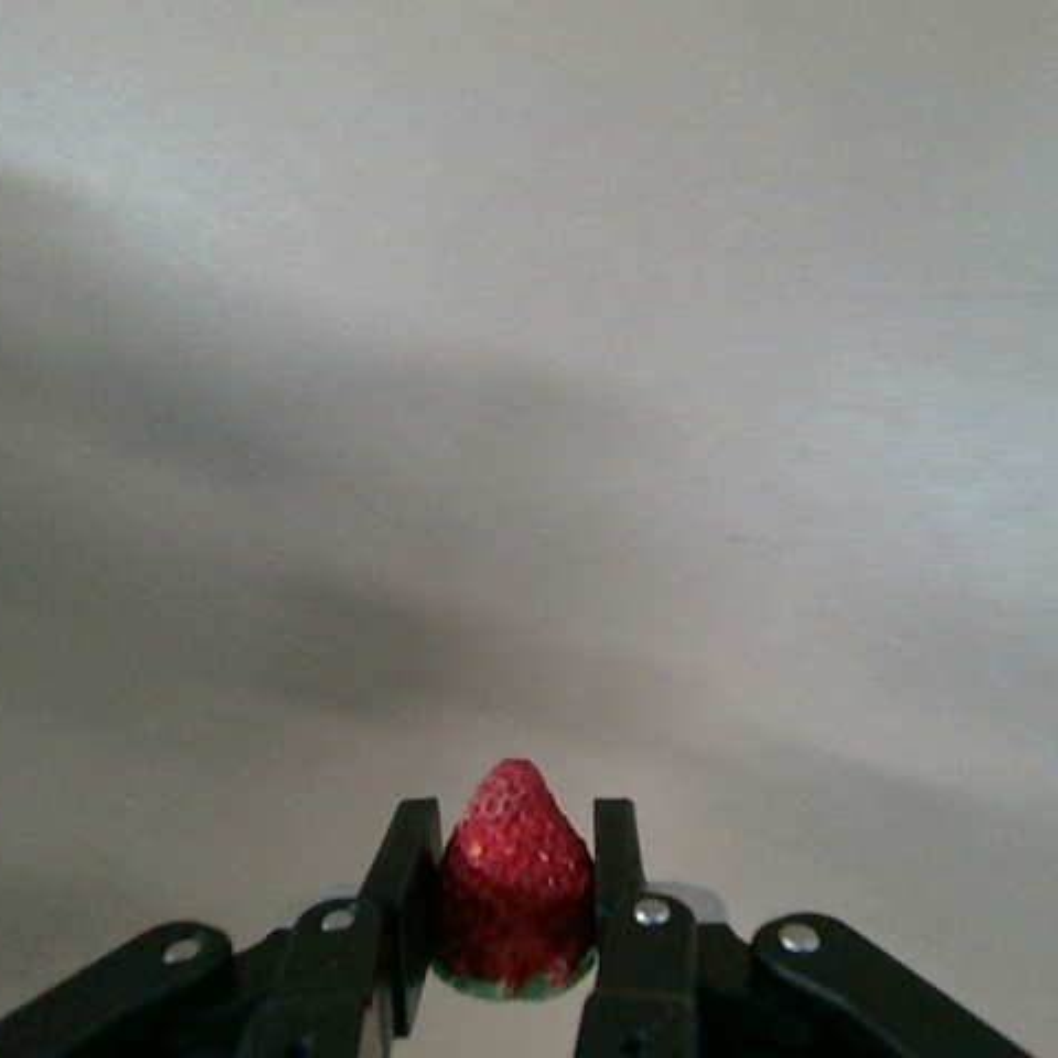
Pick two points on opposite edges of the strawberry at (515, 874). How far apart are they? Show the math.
True span ≈ 3.7 cm
Opposite edges: (515, 761), (515, 995)
Span in pixels = 995 − 761 = 234 px
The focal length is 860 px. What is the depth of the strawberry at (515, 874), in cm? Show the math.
Distance = focal length × true span / span in pixels = 860 × 3.7 / 234 = 13.6 cm
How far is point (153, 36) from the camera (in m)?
0.241
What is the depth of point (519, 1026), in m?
0.268
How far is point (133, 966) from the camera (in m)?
0.105
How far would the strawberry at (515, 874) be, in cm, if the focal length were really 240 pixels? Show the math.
Distance = focal length × true span / span in pixels = 240 × 3.7 / 234 = 3.8 cm
